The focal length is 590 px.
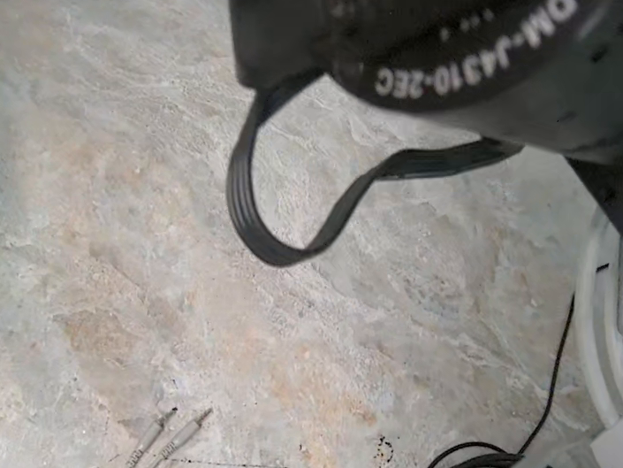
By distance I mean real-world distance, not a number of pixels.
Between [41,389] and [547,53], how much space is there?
44.9 centimetres

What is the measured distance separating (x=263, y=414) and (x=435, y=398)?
0.514 ft

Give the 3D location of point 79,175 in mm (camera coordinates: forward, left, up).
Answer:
(518, 196, 45)

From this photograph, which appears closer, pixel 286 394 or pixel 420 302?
pixel 286 394

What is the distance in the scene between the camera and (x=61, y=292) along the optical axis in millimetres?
471

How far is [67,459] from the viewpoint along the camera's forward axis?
1.386 ft

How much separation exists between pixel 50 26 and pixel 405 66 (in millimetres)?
575

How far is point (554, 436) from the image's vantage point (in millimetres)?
541

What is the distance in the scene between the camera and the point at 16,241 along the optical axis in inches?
18.83

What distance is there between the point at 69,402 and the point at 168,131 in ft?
0.80

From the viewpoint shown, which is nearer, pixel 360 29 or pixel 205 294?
pixel 360 29

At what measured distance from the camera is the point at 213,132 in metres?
0.57

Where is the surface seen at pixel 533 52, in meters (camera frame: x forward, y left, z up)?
(0.070, -0.026, 0.020)

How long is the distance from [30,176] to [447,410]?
404 millimetres

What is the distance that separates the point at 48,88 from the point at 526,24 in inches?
21.57

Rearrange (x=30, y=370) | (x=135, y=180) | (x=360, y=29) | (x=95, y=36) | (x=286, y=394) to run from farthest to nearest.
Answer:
(x=95, y=36) > (x=135, y=180) > (x=286, y=394) > (x=30, y=370) > (x=360, y=29)

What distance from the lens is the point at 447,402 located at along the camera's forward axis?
1.725 ft

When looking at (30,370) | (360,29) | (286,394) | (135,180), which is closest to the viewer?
(360,29)

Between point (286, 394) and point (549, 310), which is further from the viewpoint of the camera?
point (549, 310)

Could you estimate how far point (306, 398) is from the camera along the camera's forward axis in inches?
19.32

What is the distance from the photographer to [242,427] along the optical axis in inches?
18.34

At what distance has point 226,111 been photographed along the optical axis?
1.932 ft

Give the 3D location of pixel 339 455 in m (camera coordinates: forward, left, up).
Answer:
(0.478, -0.025, -0.170)
